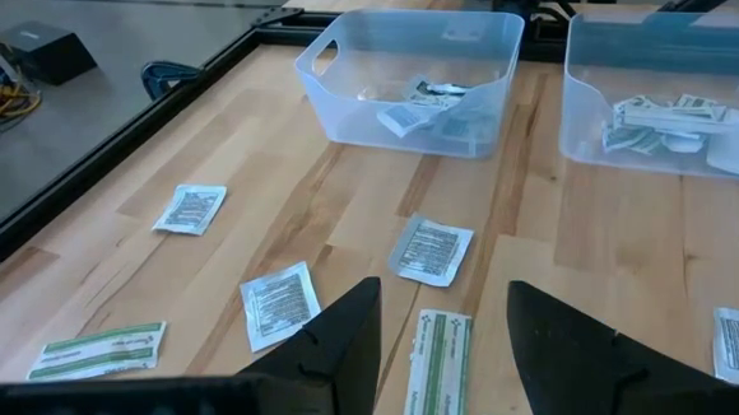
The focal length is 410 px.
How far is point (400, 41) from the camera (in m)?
0.471
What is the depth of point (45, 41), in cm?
242.9
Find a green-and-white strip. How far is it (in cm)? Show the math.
Location: (120, 349)
Opposite edges: (35, 363), (159, 344)
Size in the image = √((159 − 35)² + (363 − 344)²) = 125 px
Real size ≈ 8.8 cm
Distance = focal length × real size ÷ size in the image = 410 × 8.8 ÷ 125 = 28.9 cm
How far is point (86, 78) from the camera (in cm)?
255.8
